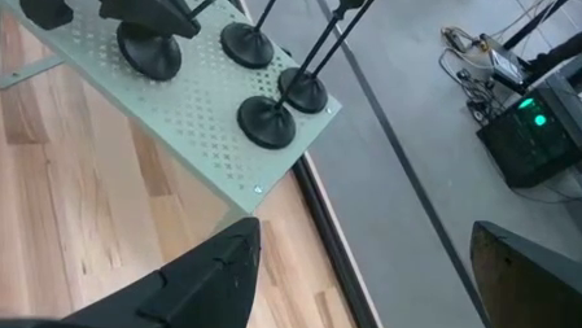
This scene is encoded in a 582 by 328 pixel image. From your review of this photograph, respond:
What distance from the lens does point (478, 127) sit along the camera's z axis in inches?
112.23

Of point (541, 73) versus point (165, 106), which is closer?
point (165, 106)

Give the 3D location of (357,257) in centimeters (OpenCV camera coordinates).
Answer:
(27.9, 38.8, 173.6)

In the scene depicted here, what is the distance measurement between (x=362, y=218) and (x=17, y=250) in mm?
1557

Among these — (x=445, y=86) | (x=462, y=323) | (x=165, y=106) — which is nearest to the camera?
(x=165, y=106)

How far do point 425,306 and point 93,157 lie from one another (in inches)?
62.06

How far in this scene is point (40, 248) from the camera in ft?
1.489

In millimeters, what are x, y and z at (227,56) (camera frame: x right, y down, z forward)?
(-74, -127, 507)

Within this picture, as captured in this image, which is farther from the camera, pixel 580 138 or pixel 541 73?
pixel 541 73

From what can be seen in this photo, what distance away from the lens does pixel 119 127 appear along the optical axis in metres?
0.571

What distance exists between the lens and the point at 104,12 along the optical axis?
39.4cm

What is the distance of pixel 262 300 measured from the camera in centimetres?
53.7

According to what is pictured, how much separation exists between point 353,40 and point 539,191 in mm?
1625

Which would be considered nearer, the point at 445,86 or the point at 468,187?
the point at 468,187

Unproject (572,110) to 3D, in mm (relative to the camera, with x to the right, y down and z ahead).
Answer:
(1753, -332, 2463)

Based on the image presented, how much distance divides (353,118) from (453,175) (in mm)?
700

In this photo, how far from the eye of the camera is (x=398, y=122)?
2.428 metres

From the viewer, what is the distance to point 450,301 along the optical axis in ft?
5.932

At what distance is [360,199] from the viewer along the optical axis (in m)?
1.938

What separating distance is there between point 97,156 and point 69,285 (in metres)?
0.161

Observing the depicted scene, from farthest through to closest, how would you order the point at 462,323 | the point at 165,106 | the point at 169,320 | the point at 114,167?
the point at 462,323, the point at 114,167, the point at 165,106, the point at 169,320

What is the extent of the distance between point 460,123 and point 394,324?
1646 millimetres

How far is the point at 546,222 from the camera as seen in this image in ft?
8.311
